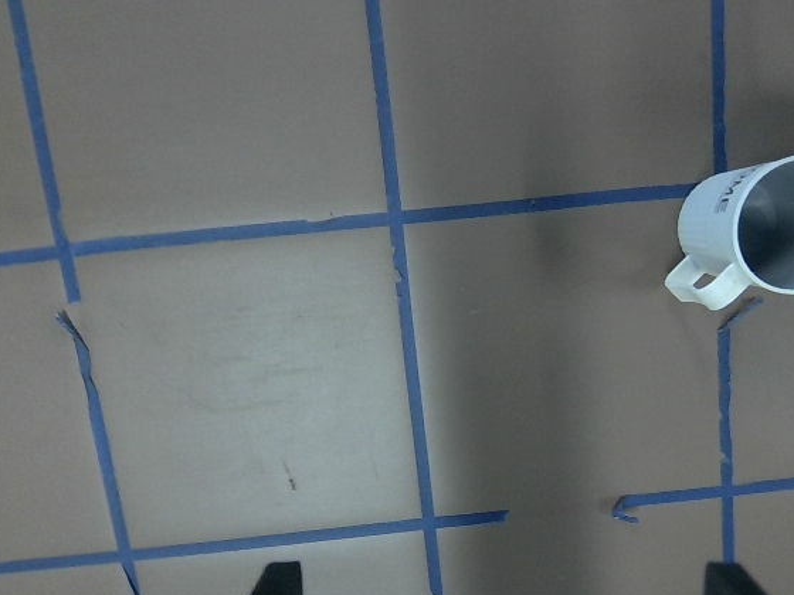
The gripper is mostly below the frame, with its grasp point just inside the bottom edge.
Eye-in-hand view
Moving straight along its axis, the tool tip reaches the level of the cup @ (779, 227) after 13 inches.
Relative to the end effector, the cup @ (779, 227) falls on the right.
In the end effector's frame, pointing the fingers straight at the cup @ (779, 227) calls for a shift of 9 inches to the right and 4 inches up.
